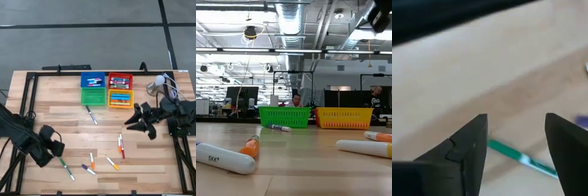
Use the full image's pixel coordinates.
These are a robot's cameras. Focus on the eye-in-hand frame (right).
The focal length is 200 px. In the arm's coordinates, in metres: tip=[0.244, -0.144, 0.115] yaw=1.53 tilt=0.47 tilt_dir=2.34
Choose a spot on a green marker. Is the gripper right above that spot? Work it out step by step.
Green marker: pixel (520, 157)
Where the gripper would land: (473, 104)
Error right in the picture ≈ 0.057 m
Error up in the picture ≈ -0.068 m
Picture right, in the arm's axes = (cos(yaw), sin(yaw)) = (cos(1.53), sin(1.53)) = (0.041, 0.999)
Picture up, in the arm's axes = (-sin(yaw), cos(yaw)) = (-0.999, 0.041)
Move = error right × picture right + error up × picture up = 0.057 × (0.041, 0.999) + (-0.068) × (-0.999, 0.041) = (0.070, 0.054) m
Goal = tip + move = (0.244, -0.144) + (0.070, 0.054) = (0.314, -0.090) m
Distance to move = √(0.070² + 0.054²) = 0.088 m
Lined up (within 0.02 m)? 0.088 ≥ 0.02, so no
